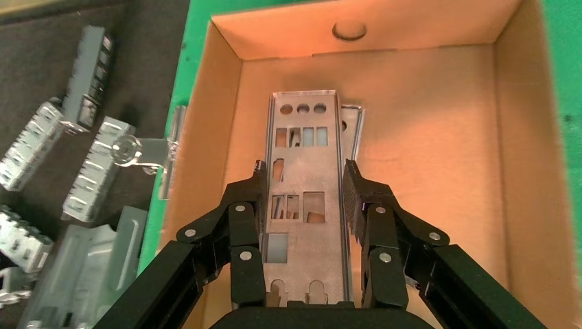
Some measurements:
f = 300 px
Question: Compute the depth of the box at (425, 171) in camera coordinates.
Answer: approx. 181 millimeters

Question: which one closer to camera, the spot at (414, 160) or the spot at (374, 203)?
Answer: the spot at (374, 203)

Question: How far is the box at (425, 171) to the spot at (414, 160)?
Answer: approx. 9 millimeters

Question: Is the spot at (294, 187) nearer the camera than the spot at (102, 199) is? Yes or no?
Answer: yes

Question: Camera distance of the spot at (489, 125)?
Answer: approx. 178 millimeters

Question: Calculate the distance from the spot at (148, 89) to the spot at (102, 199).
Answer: approx. 127 millimeters

